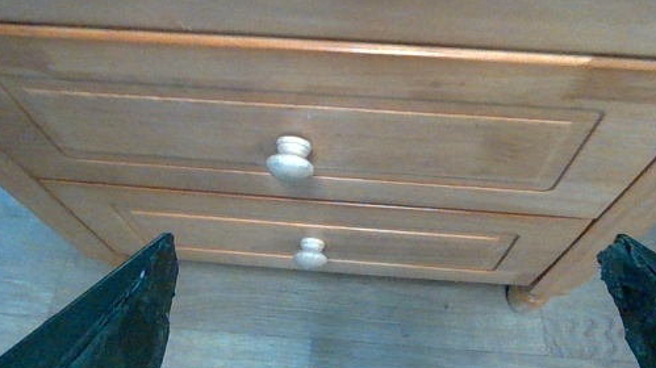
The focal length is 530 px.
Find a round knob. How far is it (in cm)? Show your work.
Position in the image: (291, 166)
Edge pixels: (290, 136), (290, 182)
Size in the image = 182 - 136 = 46 px
Actual size ≈ 2.3 cm
Depth = focal length * actual size / size in the image = 530 * 2.3 / 46 = 26.5 cm
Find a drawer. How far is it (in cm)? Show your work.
Position in the image: (217, 228)
Edge pixels: (81, 218), (559, 253)
Size in the image = sqrt((559 - 81)^2 + (253 - 218)^2) = 479 px
Actual size ≈ 35.9 cm
Depth = focal length * actual size / size in the image = 530 * 35.9 / 479 = 39.7 cm
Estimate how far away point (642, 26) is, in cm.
18.7
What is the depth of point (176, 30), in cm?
21.5
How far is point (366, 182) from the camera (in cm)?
30.4
